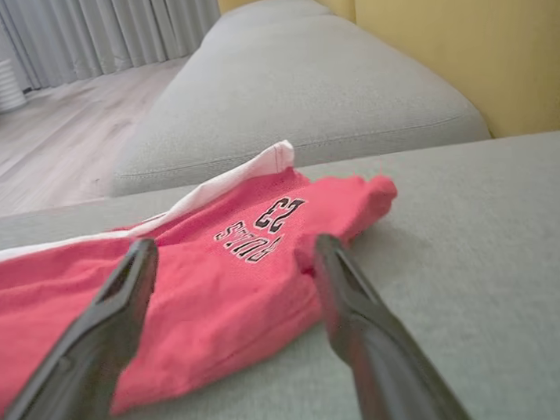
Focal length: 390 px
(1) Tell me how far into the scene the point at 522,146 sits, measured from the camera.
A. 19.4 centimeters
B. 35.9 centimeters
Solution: B
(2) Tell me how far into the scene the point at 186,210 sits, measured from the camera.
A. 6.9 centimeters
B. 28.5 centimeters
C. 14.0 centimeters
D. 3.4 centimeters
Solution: B
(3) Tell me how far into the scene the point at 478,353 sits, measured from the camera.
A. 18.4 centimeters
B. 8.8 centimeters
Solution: A
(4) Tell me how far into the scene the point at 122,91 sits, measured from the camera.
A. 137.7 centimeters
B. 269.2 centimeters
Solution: B
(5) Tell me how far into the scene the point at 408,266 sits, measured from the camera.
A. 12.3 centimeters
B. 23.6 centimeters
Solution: B
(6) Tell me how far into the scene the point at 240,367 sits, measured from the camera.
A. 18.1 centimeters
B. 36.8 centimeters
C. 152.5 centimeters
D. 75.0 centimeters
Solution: A
